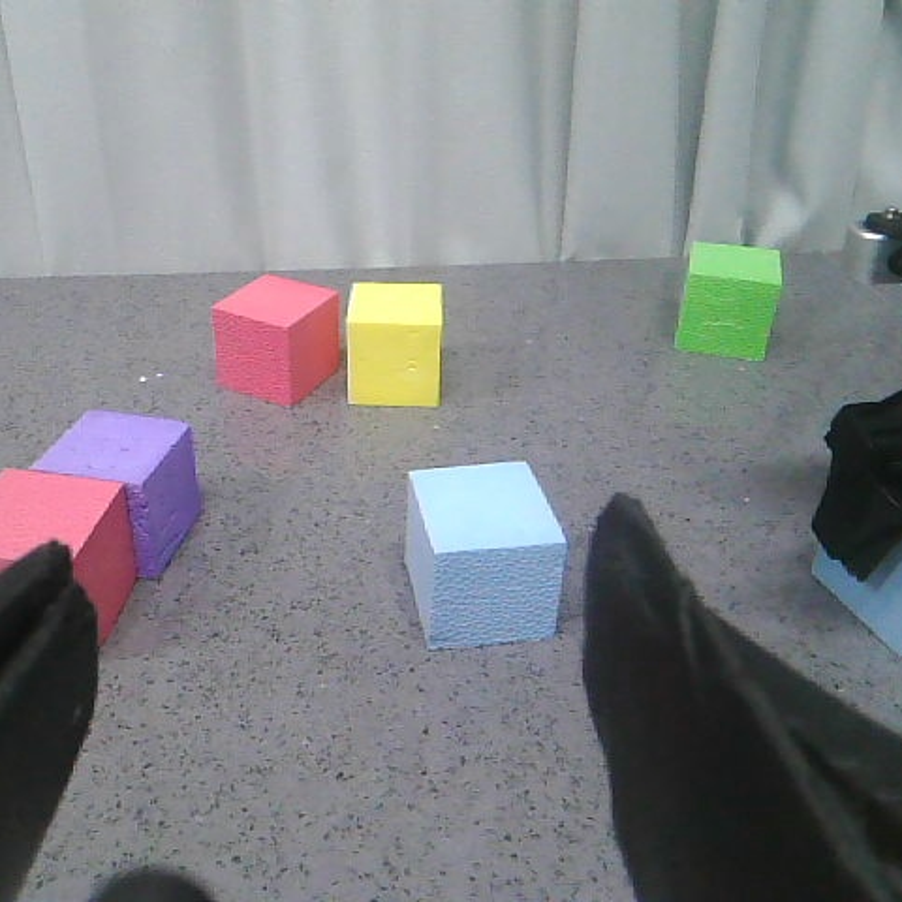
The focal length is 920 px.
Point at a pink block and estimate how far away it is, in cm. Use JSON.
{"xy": [277, 324], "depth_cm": 57.6}
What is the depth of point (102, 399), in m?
0.615
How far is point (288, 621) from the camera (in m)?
0.440
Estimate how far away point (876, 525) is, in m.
0.382
